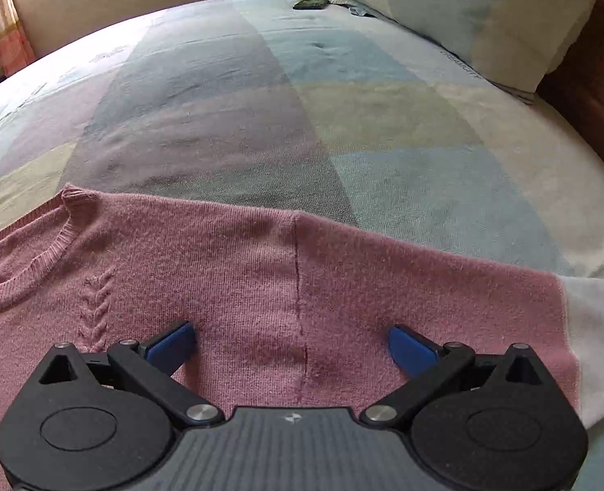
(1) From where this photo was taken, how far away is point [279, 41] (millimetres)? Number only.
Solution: 386
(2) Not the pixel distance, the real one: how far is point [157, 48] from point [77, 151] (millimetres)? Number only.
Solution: 318
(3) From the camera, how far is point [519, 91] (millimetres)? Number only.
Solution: 335
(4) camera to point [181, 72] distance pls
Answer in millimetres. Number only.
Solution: 321
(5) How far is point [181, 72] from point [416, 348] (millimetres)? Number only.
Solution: 392
